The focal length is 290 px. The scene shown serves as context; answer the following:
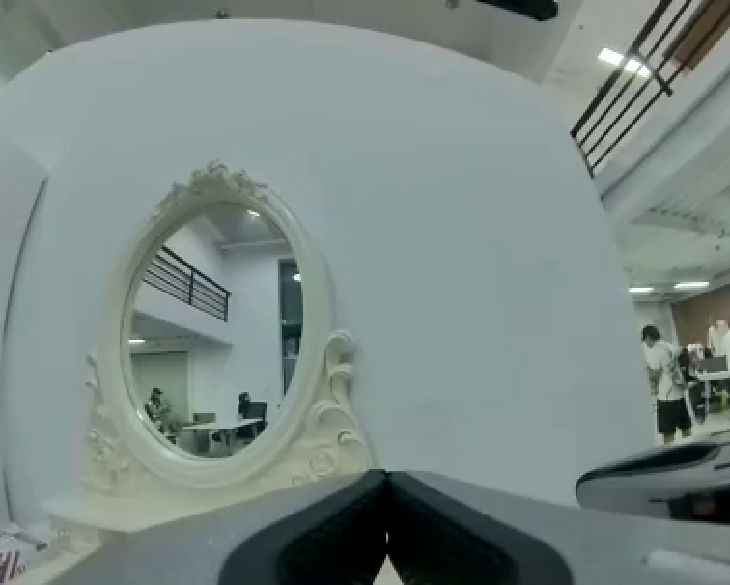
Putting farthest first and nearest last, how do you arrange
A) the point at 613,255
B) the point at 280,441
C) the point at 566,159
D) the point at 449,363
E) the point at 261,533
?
the point at 566,159 → the point at 613,255 → the point at 449,363 → the point at 280,441 → the point at 261,533

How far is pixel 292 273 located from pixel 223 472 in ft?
1.363

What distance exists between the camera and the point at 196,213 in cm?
69.5

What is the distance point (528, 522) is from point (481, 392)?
53.6 cm

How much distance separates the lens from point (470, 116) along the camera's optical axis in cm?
80.2

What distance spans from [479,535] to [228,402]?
2.026 ft

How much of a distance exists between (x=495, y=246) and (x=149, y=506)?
0.954 metres

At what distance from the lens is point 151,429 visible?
0.514 metres

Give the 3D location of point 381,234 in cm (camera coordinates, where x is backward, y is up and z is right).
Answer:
(-65.7, 13.1, 3.6)

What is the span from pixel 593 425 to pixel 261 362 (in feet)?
2.445

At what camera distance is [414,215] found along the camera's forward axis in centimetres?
67.5

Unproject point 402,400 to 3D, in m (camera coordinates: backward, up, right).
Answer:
(-0.534, -0.209, 0.072)

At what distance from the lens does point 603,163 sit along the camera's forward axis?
272.1 centimetres

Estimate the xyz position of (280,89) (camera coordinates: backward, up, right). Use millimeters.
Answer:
(-854, 660, -274)

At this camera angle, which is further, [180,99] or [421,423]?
[180,99]

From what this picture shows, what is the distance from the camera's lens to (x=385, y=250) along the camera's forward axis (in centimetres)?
64.5

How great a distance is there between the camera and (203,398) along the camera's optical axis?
22.25 inches

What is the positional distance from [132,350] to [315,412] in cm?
48.8

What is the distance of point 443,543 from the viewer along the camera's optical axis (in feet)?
0.200

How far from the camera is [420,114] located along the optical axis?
0.799 m

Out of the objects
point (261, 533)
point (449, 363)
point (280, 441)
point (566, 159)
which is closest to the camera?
point (261, 533)

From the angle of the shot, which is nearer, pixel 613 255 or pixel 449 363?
pixel 449 363

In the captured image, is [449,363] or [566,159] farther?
[566,159]
